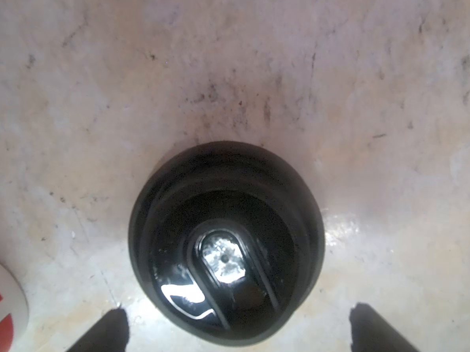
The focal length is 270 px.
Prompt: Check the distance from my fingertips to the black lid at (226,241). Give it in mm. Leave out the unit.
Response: 30

